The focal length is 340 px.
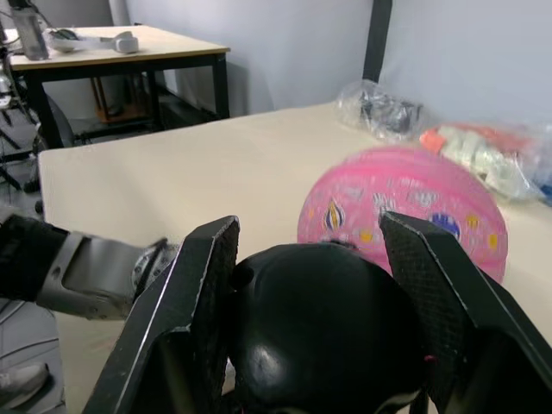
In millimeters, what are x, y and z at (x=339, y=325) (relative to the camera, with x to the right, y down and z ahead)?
(12, 24, 66)

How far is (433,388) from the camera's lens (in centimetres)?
6.8

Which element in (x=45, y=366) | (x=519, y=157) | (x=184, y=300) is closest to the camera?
(x=184, y=300)

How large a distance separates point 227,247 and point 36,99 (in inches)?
57.65

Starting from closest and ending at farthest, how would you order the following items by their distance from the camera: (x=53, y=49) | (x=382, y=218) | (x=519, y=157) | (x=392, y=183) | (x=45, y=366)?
(x=382, y=218), (x=392, y=183), (x=519, y=157), (x=45, y=366), (x=53, y=49)

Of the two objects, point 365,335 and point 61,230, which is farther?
point 61,230

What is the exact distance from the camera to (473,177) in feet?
0.838

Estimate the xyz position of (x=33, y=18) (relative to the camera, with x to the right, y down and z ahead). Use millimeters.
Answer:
(-851, -649, 1153)

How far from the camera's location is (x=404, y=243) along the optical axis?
0.082 m

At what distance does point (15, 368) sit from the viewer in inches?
38.09

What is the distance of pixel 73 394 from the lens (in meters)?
0.264

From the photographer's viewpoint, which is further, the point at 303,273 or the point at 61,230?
the point at 61,230

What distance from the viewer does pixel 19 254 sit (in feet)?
0.786

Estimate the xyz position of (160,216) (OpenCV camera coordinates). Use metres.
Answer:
(-0.165, 0.016, 0.477)

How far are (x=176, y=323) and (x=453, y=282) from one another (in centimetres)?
5.0

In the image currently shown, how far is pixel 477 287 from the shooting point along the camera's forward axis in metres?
0.061

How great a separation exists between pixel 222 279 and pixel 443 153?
0.597 m

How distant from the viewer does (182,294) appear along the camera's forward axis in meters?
0.061

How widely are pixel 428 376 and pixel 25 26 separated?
5.105ft

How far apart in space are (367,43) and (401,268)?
105.1 centimetres

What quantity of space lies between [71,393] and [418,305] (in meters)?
0.302

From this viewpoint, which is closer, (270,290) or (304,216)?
(270,290)

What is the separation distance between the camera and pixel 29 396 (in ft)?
3.036
